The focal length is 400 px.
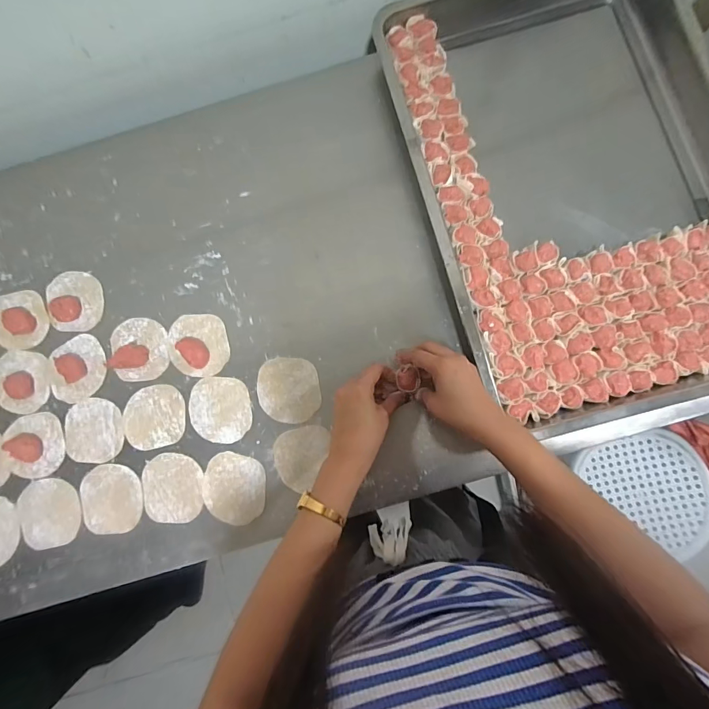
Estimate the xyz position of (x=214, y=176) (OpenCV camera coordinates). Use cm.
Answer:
(-20.0, -25.4, 56.8)

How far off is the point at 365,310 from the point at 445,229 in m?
0.143

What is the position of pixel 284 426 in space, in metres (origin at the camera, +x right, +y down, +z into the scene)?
(-0.091, 0.094, 0.516)

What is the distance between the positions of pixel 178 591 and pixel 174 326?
3.024 ft

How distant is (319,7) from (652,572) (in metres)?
0.752

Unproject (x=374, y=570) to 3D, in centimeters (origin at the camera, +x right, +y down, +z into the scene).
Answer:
(2.0, 22.0, 40.5)

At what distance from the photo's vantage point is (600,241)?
1.731ft

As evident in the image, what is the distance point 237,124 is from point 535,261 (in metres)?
0.455

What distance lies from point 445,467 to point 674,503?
2.018 ft

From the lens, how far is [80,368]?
541 mm

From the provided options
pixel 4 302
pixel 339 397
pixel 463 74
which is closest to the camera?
pixel 339 397

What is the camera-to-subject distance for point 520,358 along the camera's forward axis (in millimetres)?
479

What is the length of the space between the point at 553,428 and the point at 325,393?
27.3 cm

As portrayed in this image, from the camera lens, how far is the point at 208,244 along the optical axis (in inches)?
21.87

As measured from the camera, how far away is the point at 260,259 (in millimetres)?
547

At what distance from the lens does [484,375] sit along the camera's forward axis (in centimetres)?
46.4

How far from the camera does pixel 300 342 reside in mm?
532

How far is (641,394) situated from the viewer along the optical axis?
472 millimetres

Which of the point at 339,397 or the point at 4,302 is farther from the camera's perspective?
the point at 4,302

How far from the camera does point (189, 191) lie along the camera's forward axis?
56.7cm

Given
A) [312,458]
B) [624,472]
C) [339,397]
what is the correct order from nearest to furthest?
[339,397], [312,458], [624,472]

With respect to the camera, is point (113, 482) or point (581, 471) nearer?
point (113, 482)

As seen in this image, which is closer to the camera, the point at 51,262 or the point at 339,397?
the point at 339,397
